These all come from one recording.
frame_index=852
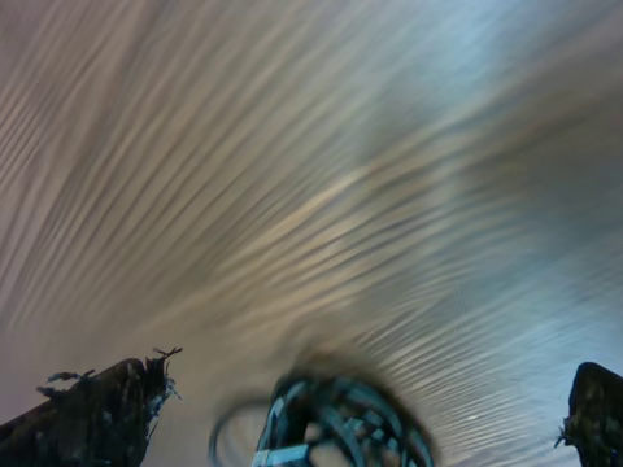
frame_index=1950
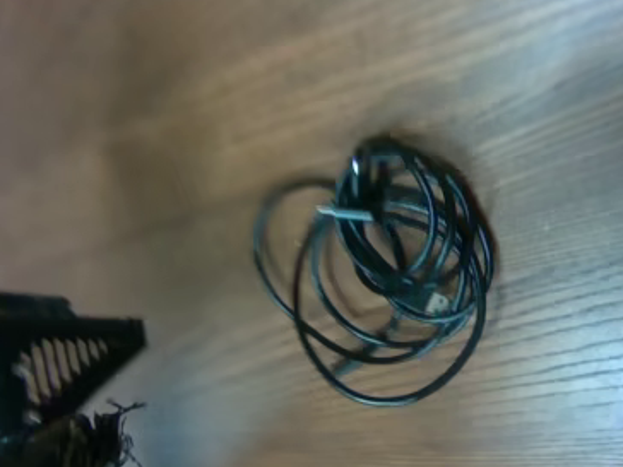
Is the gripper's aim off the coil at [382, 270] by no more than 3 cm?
No.
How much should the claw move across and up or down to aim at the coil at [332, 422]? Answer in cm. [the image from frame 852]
Just 1.9 cm left and 11.9 cm down.
